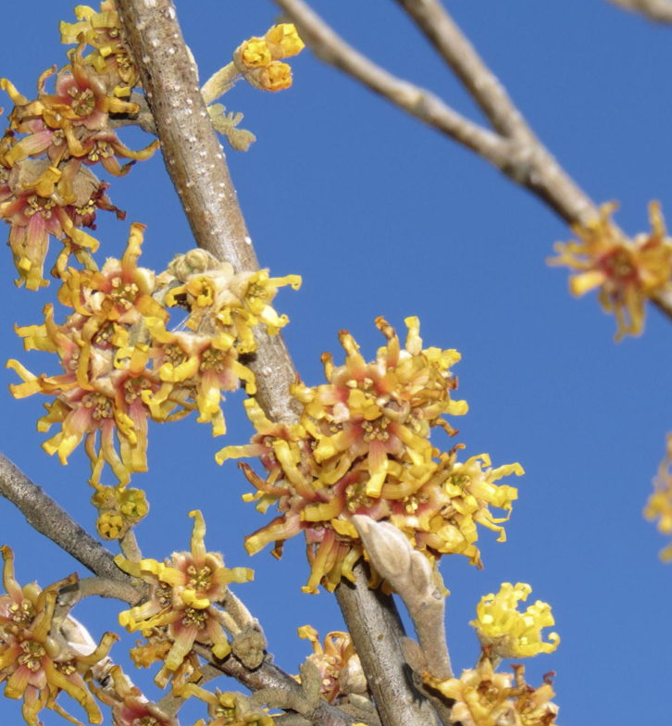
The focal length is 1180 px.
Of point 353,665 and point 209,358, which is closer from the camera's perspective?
point 209,358

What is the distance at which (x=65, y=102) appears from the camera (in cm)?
321

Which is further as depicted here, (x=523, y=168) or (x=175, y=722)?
(x=175, y=722)

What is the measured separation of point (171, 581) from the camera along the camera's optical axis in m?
2.93

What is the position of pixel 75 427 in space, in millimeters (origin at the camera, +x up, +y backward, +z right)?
(-158, -2897, -641)

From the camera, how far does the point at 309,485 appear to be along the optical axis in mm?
2877

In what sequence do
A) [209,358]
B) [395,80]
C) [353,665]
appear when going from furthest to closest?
[353,665] > [209,358] > [395,80]

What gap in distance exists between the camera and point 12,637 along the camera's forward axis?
304 centimetres

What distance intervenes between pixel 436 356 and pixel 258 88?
3.34 ft

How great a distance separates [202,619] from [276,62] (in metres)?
1.57

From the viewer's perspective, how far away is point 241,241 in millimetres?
3181

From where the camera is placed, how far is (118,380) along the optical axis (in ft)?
9.30

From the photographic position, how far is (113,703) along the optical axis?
310 centimetres

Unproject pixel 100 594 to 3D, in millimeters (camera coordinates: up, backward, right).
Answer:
(-611, -3100, -621)

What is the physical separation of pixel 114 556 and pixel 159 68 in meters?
1.29

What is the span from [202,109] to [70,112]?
354 millimetres

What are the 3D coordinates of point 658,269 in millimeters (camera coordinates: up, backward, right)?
(122, -1546, 420)

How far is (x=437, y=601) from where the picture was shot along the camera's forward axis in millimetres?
2749

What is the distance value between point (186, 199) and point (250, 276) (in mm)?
495

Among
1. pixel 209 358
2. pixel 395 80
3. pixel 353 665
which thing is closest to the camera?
pixel 395 80

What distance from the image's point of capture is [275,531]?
2.92 metres

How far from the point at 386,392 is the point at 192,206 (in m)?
0.79

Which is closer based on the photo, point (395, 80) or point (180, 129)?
point (395, 80)
